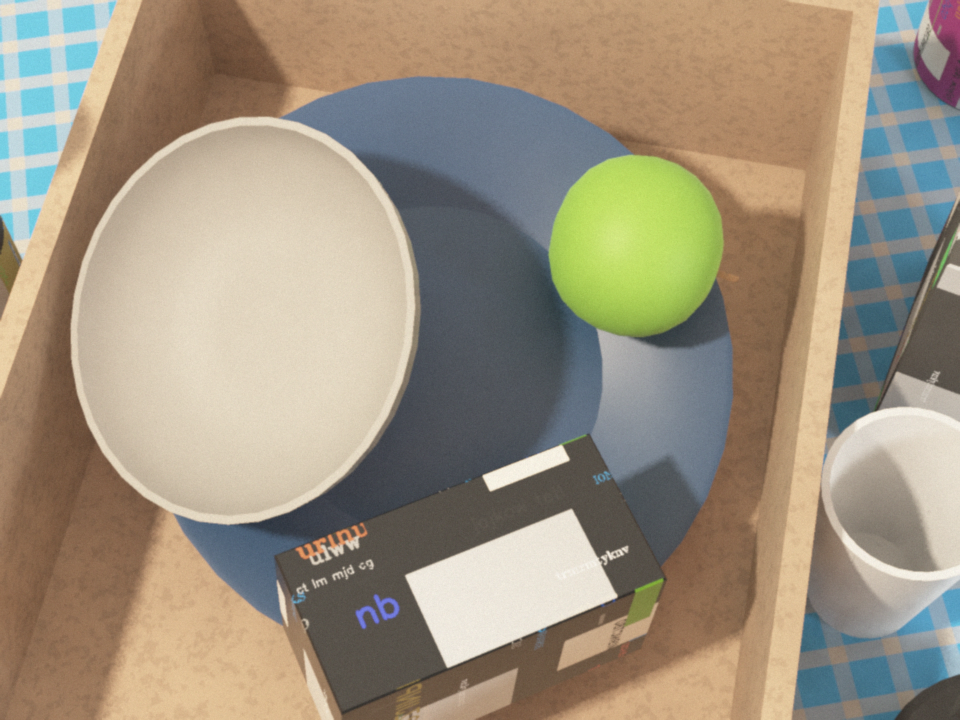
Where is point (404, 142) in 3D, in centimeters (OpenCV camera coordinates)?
(-3.0, -8.7, 70.1)

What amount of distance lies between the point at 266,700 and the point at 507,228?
212 millimetres

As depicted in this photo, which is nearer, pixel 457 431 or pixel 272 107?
pixel 457 431

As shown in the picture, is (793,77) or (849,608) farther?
(793,77)

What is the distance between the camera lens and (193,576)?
71.6cm

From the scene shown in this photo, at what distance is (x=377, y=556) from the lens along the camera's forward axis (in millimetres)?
599

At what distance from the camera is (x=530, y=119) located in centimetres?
70.2

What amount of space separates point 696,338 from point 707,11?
0.136 meters

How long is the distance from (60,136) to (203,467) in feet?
0.781

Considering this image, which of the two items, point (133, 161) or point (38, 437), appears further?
point (133, 161)

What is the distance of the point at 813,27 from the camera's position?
28.00 inches

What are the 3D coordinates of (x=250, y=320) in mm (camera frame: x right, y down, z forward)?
(-87, -15, 663)

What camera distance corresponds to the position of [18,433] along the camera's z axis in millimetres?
648

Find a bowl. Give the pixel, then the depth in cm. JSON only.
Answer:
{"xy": [244, 320], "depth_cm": 66.5}

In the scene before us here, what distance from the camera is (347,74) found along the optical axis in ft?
2.647

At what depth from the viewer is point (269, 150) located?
645mm

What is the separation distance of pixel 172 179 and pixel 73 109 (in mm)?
188

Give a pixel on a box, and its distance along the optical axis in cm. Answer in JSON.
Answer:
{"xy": [472, 593], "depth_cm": 59.4}

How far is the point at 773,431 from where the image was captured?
2.377ft
